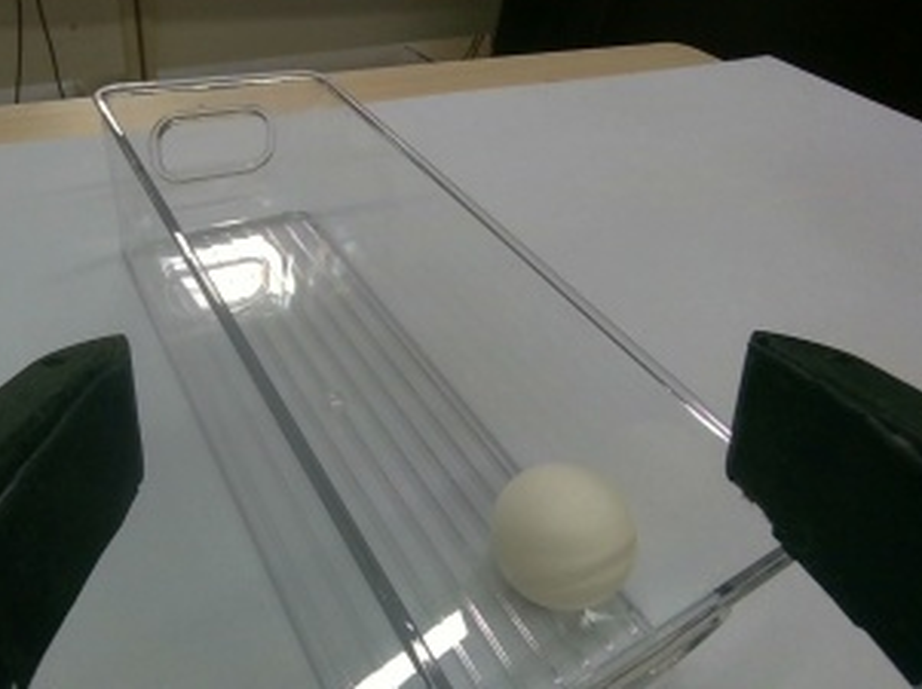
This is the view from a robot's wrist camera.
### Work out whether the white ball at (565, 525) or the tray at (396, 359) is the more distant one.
the tray

